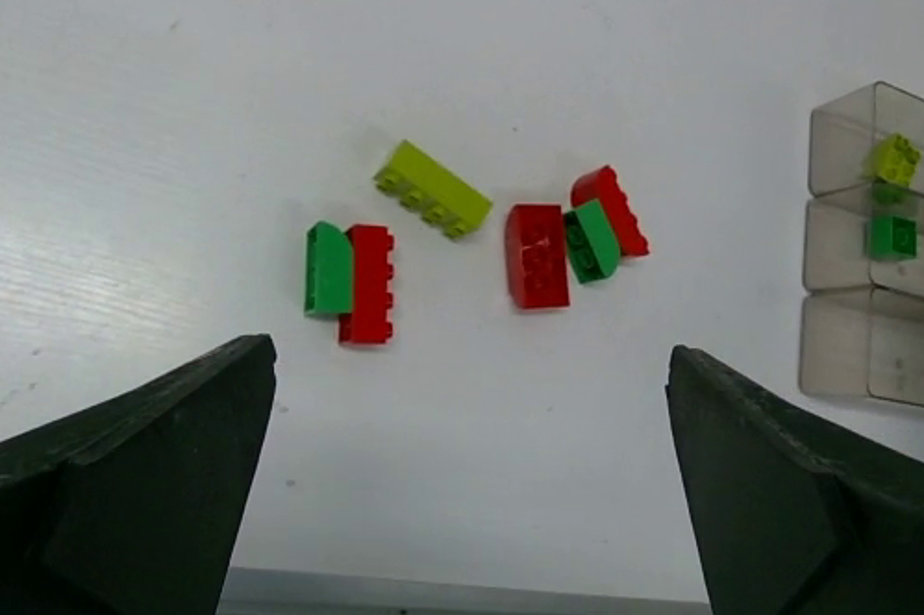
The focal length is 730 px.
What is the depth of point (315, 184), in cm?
40.9
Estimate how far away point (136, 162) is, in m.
0.371
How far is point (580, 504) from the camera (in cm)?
45.6
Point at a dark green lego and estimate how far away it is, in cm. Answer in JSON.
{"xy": [889, 234], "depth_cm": 57.7}
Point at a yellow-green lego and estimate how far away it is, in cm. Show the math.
Pixel: (428, 189)
Edges: (388, 161), (478, 226)
Size in the image = √((478 - 388)² + (226 - 161)²) = 111 px
True size ≈ 6.2 cm
Distance from the camera = focal length · true size / size in the image = 730 · 6.2 / 111 = 40.8 cm
